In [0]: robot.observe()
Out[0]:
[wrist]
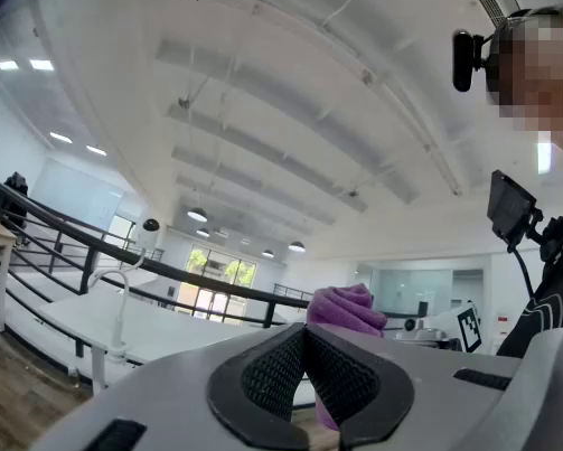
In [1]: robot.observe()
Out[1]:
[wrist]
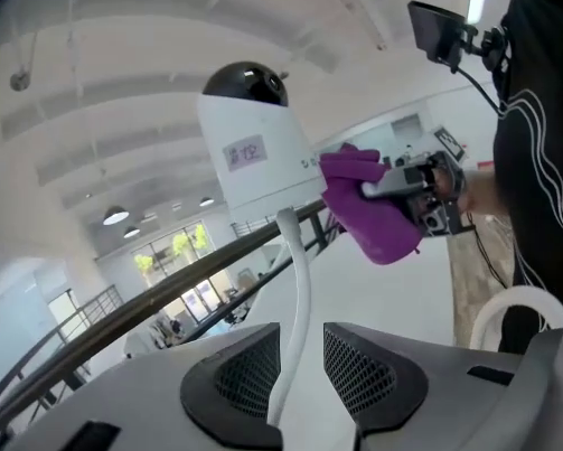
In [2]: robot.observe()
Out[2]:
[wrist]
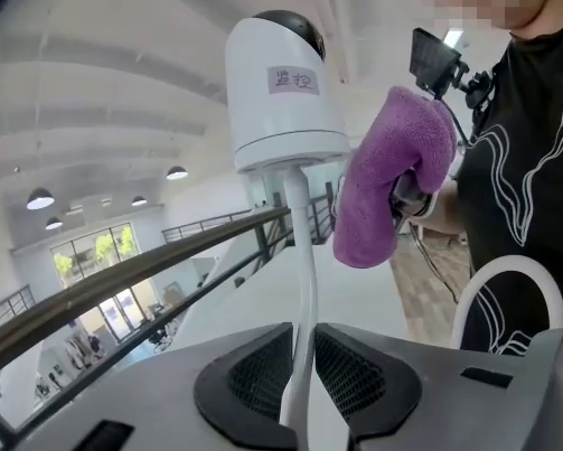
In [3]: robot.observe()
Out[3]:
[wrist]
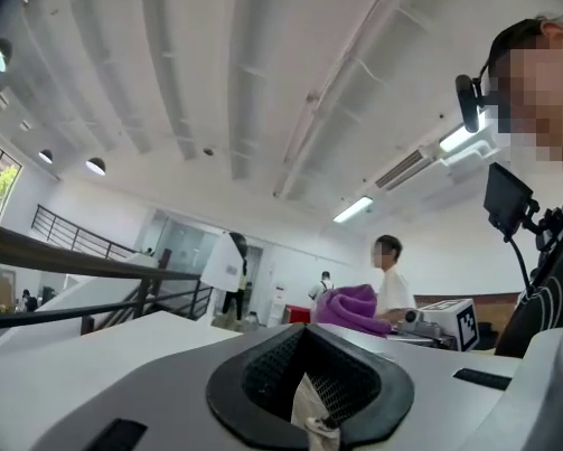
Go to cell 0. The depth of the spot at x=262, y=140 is 3.66 meters.
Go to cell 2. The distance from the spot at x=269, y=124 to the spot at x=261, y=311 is 0.54 meters.
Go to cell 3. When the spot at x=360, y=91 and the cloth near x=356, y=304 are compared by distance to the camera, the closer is the cloth near x=356, y=304.
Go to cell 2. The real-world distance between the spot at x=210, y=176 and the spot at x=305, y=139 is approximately 6.17 meters.
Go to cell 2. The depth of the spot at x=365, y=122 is 3.30 meters.
